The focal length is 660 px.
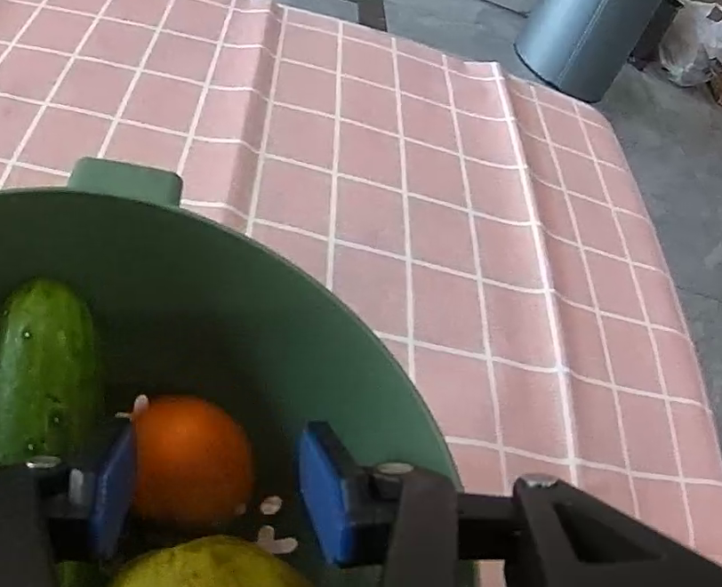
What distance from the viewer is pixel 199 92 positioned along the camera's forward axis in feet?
1.089

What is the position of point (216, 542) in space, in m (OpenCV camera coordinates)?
(-0.035, 0.064, 0.160)

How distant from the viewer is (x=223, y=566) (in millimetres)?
150

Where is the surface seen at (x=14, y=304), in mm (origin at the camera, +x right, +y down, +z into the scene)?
(-92, 3, 161)

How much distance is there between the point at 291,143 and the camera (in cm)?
33.2

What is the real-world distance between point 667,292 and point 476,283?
144mm

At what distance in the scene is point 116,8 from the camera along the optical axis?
1.175 ft

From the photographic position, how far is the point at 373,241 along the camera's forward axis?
309 mm

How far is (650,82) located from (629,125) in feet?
1.085

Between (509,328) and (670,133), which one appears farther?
(670,133)

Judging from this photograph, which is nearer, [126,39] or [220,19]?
[126,39]

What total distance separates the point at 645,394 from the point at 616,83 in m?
1.422

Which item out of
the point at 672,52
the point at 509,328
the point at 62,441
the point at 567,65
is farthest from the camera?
the point at 672,52

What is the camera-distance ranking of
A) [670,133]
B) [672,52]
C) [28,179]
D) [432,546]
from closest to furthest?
[432,546]
[28,179]
[670,133]
[672,52]

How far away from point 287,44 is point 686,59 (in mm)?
1655

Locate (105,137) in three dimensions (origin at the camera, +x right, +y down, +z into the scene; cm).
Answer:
(-11.9, -7.4, 29.1)

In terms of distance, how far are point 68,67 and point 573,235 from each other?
0.964 feet

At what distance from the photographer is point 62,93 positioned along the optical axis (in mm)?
300

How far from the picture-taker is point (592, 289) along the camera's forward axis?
0.346 meters

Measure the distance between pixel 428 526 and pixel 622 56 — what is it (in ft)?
4.712

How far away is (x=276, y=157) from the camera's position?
320mm

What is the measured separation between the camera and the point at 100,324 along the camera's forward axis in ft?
0.611

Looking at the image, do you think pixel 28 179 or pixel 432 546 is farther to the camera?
pixel 28 179
